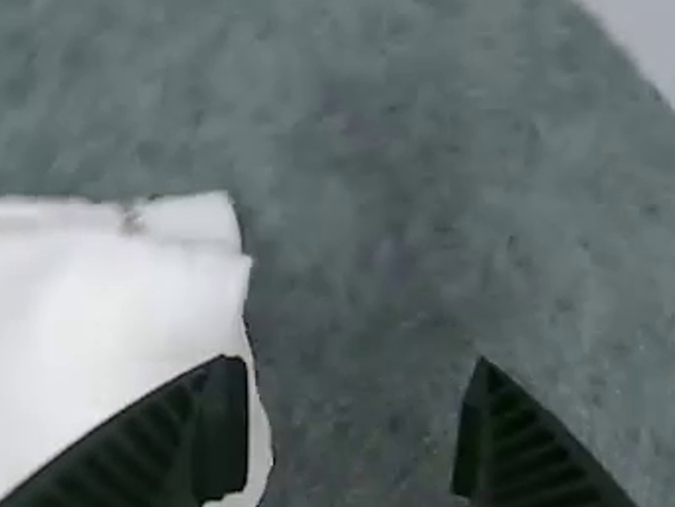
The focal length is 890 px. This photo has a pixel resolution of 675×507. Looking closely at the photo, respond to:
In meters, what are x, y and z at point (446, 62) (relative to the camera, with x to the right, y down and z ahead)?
(0.030, -0.053, 0.248)

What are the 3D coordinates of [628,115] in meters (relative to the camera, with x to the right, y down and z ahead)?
(0.091, -0.043, 0.283)

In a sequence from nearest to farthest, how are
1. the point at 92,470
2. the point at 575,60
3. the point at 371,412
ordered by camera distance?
the point at 92,470 → the point at 371,412 → the point at 575,60

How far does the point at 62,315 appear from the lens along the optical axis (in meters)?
0.182

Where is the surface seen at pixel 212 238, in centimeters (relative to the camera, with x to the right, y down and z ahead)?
(-2.9, -0.3, 20.8)

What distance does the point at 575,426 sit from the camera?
0.266 m

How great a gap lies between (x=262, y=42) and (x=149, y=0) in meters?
0.030

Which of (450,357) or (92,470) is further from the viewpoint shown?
(450,357)

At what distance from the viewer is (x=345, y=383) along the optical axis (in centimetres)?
22.8

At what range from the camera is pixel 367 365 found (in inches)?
9.12

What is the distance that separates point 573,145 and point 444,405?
0.293 feet

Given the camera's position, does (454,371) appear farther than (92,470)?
Yes

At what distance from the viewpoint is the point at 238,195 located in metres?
0.215

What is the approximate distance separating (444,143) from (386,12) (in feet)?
0.127

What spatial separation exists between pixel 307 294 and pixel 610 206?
0.358 feet

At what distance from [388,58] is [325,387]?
8.9 cm

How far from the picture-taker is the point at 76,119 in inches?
7.74

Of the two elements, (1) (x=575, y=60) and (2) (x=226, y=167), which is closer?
(2) (x=226, y=167)

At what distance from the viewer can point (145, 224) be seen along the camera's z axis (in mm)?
201

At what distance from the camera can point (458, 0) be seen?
25.1 centimetres

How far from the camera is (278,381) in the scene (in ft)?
0.717

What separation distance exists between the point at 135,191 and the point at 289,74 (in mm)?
51

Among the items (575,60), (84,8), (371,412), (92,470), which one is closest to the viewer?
(92,470)
